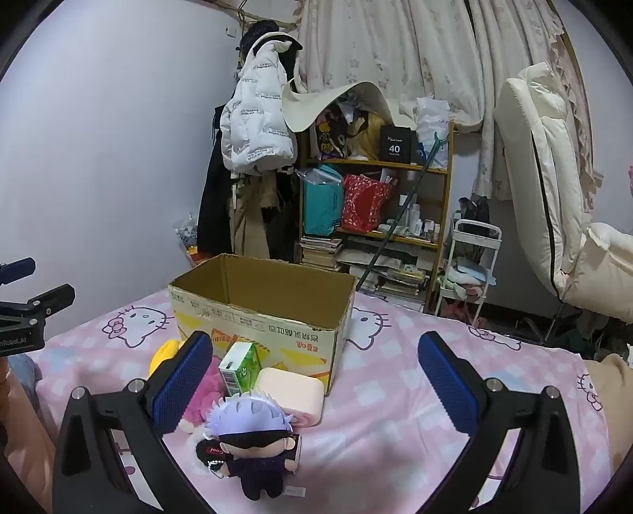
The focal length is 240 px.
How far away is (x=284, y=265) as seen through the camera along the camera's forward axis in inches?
15.57

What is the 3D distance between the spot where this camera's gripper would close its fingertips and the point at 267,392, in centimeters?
15.9

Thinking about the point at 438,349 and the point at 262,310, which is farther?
the point at 262,310

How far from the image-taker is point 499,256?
1047mm

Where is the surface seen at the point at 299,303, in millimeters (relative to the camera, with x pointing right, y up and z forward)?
(-26, -69, 409)

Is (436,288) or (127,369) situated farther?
(436,288)

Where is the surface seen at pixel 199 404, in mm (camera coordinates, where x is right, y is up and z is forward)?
(-127, -156, 214)

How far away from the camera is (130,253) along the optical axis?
0.999m

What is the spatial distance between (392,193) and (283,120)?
0.601 metres

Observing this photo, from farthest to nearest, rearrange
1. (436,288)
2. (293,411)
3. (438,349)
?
(436,288), (293,411), (438,349)

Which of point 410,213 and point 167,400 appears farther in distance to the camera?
point 410,213

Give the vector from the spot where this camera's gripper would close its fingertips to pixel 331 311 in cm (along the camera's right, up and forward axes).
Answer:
(2.5, -4.4, 26.4)

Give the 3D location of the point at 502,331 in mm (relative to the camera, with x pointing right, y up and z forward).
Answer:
(1031, -377, 1014)

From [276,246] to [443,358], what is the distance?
1265 mm

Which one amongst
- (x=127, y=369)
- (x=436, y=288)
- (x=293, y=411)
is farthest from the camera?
(x=436, y=288)

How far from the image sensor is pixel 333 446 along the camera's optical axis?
0.215 m

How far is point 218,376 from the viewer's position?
259 mm

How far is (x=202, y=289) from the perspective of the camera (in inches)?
14.99

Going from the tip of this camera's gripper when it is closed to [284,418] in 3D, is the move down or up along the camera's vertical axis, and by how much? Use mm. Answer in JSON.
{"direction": "down", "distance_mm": 113}

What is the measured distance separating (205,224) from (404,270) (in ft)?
3.265

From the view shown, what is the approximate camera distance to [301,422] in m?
0.233

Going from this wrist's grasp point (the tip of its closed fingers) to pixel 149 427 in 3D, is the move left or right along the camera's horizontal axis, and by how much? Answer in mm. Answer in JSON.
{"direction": "left", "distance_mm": 47}

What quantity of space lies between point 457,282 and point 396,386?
2.305 ft

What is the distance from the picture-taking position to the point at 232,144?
89.1 centimetres

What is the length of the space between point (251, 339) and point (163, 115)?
51.54 inches

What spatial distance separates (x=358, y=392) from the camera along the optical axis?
0.957ft

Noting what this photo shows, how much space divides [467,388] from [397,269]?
1.097 m
